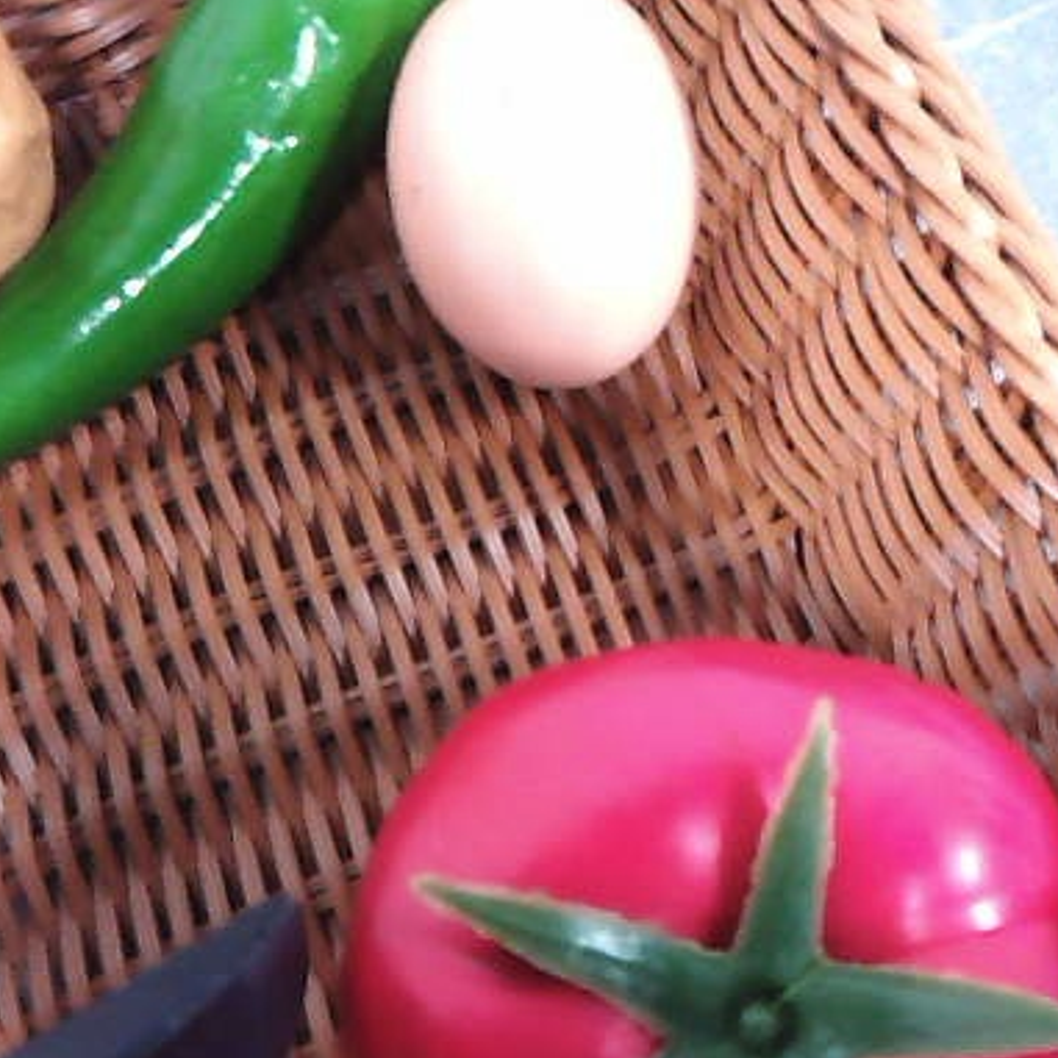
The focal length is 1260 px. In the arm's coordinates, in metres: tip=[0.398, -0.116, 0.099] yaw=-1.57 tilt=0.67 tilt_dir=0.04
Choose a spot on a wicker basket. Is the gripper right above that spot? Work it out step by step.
Wicker basket: at (1028, 592)
Going straight down, the gripper lands at: (725, 923)
Offset right in the picture ≈ 0.037 m
Offset up in the picture ≈ 0.041 m
Picture right, in the arm's axes = (cos(yaw), sin(yaw)) = (cos(-1.57), sin(-1.57)) = (0.001, -1.000)
Picture up, in the arm's axes = (-sin(yaw), cos(yaw)) = (1.000, 0.001)
Move = offset right × picture right + offset up × picture up = 0.037 × (0.001, -1.000) + 0.041 × (1.000, 0.001) = (0.041, -0.037) m
New position = tip + move = (0.398, -0.116) + (0.041, -0.037) = (0.439, -0.153) m
Distance to move = √(0.041² + (-0.037)²) = 0.055 m
Lined up (within 0.02 m)? 0.055 ≥ 0.02, so no
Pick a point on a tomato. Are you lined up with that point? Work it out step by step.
Tomato: at (737, 984)
Going straight down, the gripper lands at: (725, 923)
Offset right in the picture ≈ 0.001 m
Offset up in the picture ≈ -0.006 m
Picture right, in the arm's axes = (cos(yaw), sin(yaw)) = (cos(-1.57), sin(-1.57)) = (0.001, -1.000)
Picture up, in the arm's axes = (-sin(yaw), cos(yaw)) = (1.000, 0.001)
Move = offset right × picture right + offset up × picture up = 0.001 × (0.001, -1.000) + (-0.006) × (1.000, 0.001) = (-0.006, -0.001) m
New position = tip + move = (0.398, -0.116) + (-0.006, -0.001) = (0.392, -0.117) m
Distance to move = √((-0.006)² + (-0.001)²) = 0.006 m
Lined up (within 0.02 m)? 0.006 < 0.02, so yes
